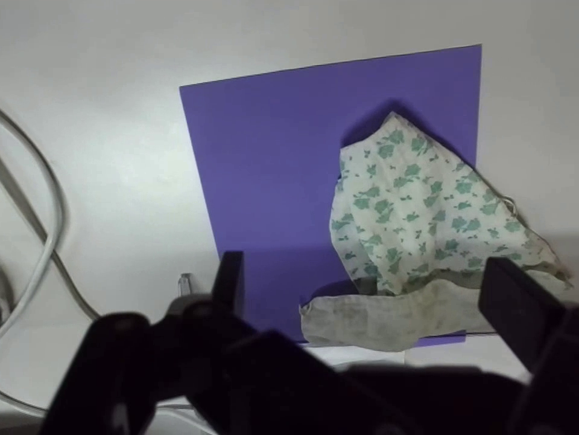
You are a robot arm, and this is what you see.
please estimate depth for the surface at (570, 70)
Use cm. approx. 38 centimeters
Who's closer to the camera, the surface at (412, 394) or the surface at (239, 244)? the surface at (412, 394)
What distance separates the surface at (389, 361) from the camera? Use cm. approx. 53 centimeters
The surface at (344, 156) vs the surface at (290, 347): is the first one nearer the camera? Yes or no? no
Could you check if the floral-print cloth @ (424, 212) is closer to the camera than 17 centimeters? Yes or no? no
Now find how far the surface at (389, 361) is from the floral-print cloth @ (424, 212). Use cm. approx. 21 centimeters
